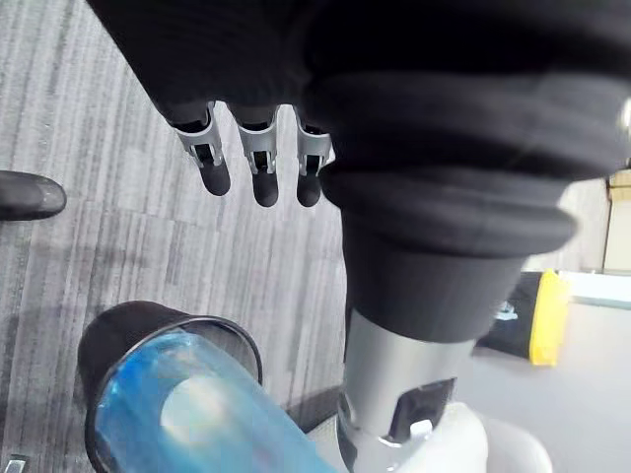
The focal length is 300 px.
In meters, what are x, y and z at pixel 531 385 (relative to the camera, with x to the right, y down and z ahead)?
(0.924, 0.620, 1.325)

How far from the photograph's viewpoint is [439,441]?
2.033ft

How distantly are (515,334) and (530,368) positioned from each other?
36.1 cm

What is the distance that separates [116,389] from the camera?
289 millimetres

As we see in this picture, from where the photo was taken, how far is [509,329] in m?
1.149

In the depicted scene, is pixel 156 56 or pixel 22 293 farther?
pixel 22 293

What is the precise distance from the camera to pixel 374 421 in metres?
0.086

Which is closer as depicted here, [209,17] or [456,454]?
[209,17]

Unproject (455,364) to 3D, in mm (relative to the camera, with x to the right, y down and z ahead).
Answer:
(35, 31, 79)

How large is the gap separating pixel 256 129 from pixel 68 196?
49.3 cm

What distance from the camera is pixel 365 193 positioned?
0.060 metres

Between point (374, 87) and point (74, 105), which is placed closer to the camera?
point (374, 87)

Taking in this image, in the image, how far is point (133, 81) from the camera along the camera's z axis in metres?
0.501

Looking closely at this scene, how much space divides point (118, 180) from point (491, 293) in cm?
58.7

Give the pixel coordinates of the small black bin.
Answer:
[128,330]

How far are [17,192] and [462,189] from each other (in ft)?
1.779

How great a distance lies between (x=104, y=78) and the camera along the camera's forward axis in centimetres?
47.4

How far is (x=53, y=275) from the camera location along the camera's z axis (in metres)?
0.454
